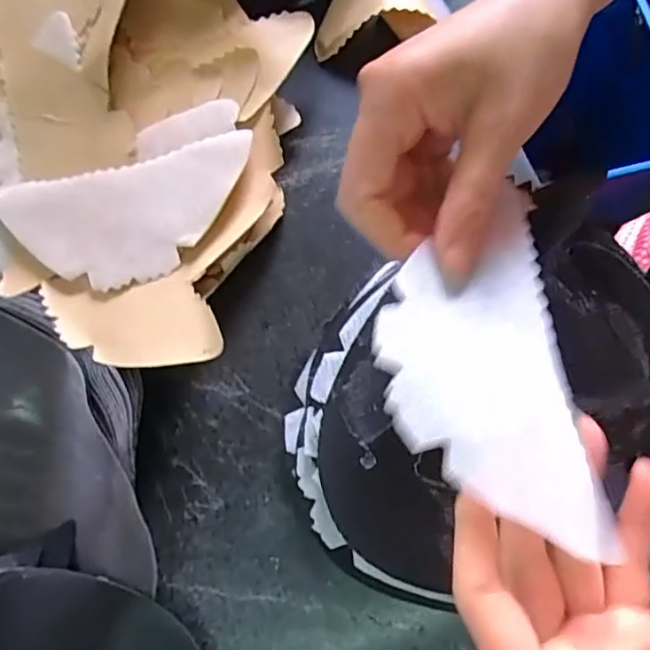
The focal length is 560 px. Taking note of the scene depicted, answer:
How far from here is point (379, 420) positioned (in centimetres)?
27.0

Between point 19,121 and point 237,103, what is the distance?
0.132 meters

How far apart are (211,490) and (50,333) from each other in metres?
0.117

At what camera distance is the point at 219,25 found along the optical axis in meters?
0.349

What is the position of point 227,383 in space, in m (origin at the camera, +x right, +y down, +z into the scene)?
(-0.053, 0.032, 0.321)

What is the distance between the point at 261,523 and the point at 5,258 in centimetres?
20.9

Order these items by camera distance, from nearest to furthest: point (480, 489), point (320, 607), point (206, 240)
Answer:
1. point (480, 489)
2. point (320, 607)
3. point (206, 240)

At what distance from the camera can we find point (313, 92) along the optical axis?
364 mm

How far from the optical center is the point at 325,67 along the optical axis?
37.0cm

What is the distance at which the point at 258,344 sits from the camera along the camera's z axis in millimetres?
325

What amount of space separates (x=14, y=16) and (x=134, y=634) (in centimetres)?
36.4

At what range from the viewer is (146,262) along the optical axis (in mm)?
315

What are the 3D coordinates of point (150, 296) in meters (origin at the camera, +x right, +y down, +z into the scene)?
(-0.091, -0.015, 0.311)

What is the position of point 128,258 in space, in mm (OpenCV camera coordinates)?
(-105, -36, 317)

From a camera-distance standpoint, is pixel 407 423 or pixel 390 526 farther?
pixel 390 526

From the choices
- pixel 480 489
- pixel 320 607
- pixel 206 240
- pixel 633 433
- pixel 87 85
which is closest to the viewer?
pixel 480 489

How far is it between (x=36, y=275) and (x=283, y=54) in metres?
0.190

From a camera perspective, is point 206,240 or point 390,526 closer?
point 390,526

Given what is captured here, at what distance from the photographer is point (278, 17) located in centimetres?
34.4

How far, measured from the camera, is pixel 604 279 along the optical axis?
0.226 m

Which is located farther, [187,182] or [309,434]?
[187,182]

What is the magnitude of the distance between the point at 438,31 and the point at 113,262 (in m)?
0.207

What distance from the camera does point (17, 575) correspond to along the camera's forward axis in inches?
11.91
